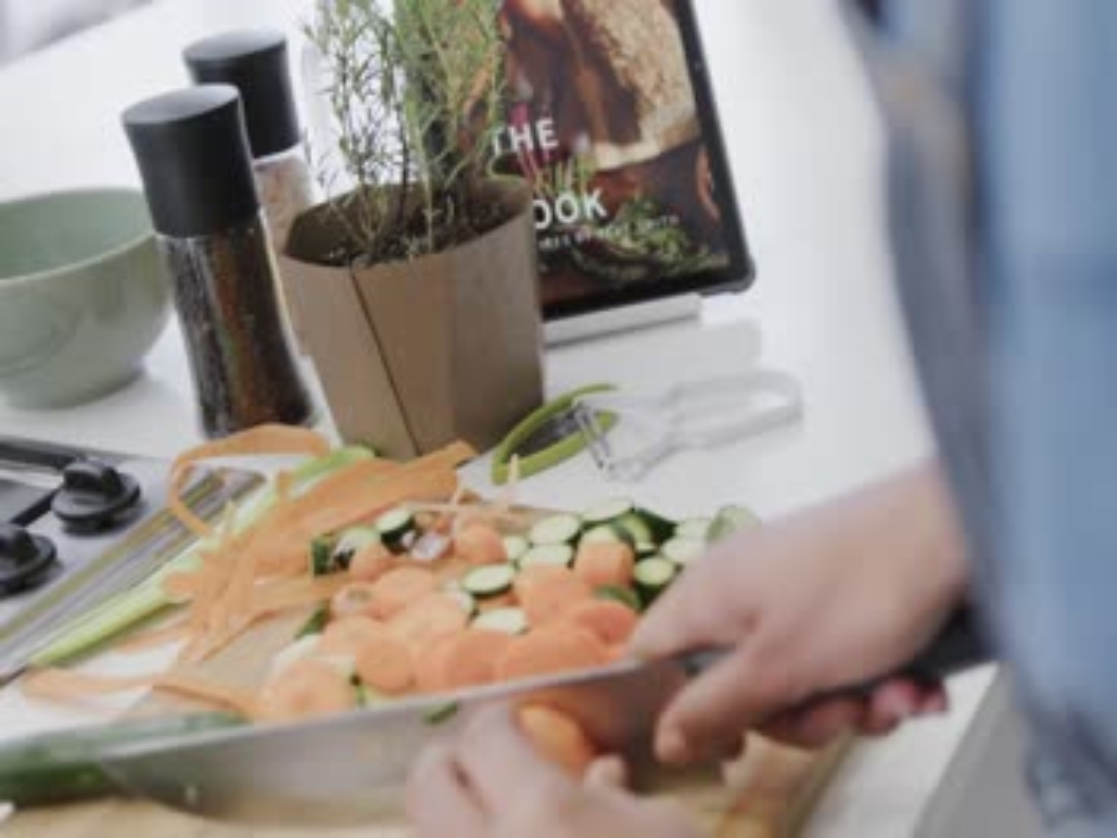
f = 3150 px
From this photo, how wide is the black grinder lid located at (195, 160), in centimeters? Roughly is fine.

7 cm.

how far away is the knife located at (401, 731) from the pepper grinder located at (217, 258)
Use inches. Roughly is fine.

14 in.

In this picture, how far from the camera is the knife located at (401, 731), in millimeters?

1238 mm.

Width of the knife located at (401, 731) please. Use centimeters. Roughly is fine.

5 cm.

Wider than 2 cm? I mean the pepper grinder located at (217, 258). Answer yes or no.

Yes.

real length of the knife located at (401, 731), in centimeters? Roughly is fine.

34 cm.

